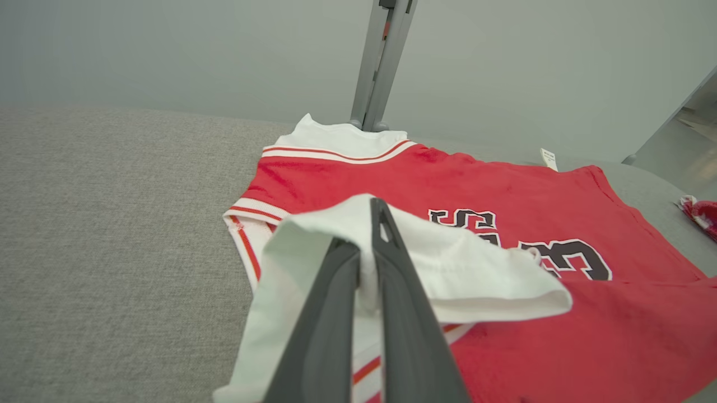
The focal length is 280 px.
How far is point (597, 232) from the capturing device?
25.8cm

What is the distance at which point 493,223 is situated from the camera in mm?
237

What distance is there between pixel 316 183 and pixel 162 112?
8.05 inches

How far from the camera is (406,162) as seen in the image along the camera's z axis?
273 mm

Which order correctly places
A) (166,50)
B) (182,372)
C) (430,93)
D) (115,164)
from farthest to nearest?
(430,93), (166,50), (115,164), (182,372)

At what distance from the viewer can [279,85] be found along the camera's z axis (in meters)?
0.546

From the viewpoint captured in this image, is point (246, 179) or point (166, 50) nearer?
point (246, 179)

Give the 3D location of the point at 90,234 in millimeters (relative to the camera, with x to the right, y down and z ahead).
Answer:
(-164, 26, 158)

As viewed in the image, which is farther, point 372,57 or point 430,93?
point 430,93

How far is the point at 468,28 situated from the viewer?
0.542 metres

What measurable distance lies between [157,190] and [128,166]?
0.040m

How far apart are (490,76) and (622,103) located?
0.469 m

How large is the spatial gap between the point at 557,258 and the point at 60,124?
455 mm

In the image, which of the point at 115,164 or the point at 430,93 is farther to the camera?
the point at 430,93

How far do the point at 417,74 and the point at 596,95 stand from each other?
0.533 metres

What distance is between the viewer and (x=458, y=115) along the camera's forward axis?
677mm

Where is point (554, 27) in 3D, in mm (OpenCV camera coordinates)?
(422, -357, 570)

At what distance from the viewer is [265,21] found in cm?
46.7

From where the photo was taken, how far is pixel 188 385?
117mm

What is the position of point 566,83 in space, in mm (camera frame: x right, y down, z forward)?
(521, -274, 670)

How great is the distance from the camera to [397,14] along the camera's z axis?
50.4 centimetres

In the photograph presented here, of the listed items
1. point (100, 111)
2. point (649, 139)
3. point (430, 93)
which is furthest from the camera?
point (649, 139)

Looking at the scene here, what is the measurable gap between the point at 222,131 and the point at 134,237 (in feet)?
0.477
